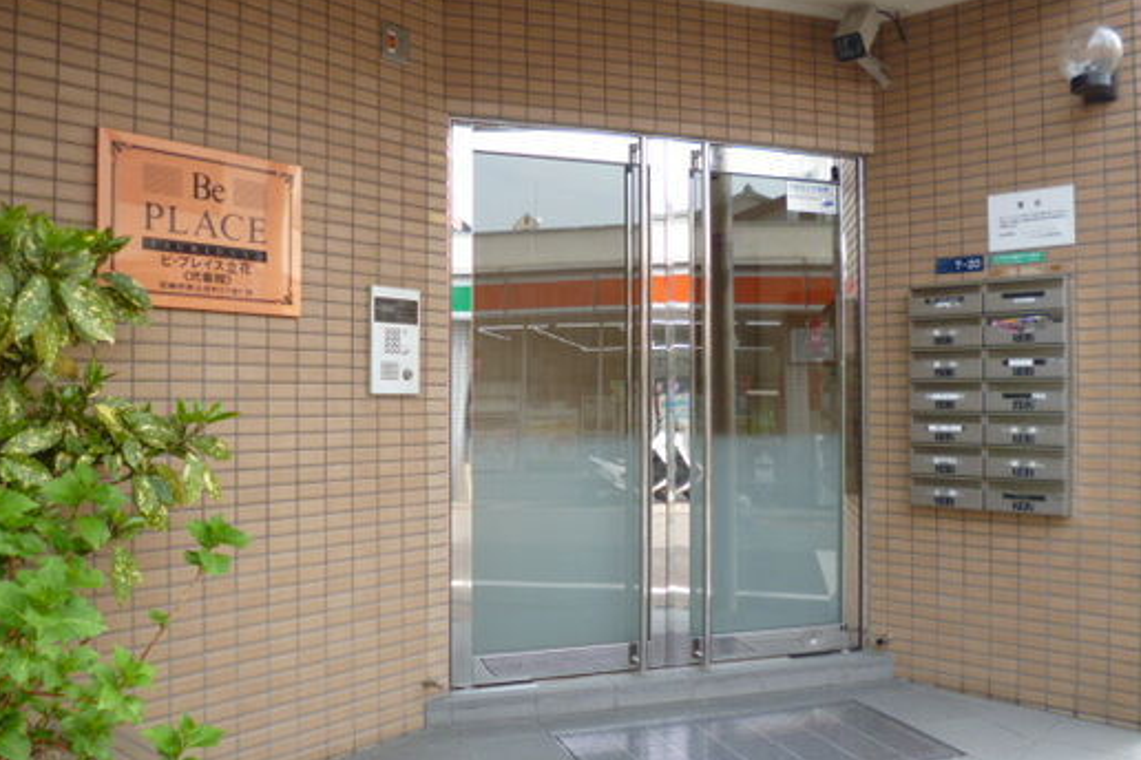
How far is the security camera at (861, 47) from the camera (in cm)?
357.8
